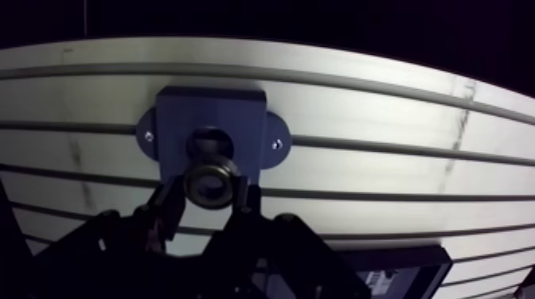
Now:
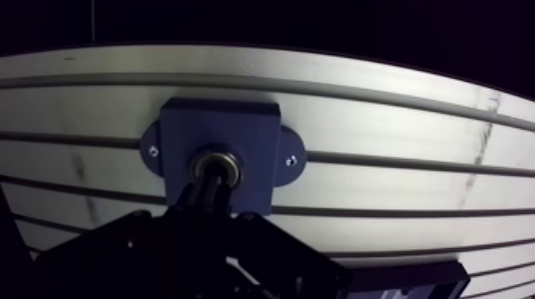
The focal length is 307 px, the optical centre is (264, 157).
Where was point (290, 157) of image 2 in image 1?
[276, 141]
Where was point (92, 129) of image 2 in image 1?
[90, 116]
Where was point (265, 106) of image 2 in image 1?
[252, 93]
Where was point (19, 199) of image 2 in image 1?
[17, 187]
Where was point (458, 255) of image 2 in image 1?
[440, 240]
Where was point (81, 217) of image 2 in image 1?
[76, 202]
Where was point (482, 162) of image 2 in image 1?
[460, 148]
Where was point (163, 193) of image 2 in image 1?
[158, 177]
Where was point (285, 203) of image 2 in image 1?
[271, 185]
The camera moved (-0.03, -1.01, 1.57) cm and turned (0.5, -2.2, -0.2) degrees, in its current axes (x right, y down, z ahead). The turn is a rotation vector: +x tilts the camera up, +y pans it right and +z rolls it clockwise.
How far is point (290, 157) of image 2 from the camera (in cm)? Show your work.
Match in image 1: (276, 141)
Lens distortion: small
With the camera's turn undone = (276, 141) rotated by (-0.5, 2.2, 0.2) degrees = (288, 144)
Parallax in y = 144 - 157 = -13 px
Pixels from centre = 144 - 157 = -13 px
Depth = (focal length · move down - pixels from centre · move ahead) / parallax = (307 · (-1.01) - (-13) · 1.57) / (-13) = (-310.07 - (-20.41)) / (-13) = -289.66 / (-13) = 22.3 cm
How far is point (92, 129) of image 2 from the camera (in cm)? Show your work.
Match in image 1: (90, 116)
Lens distortion: too large to triangulate
Estimated depth ≈ 21.0 cm
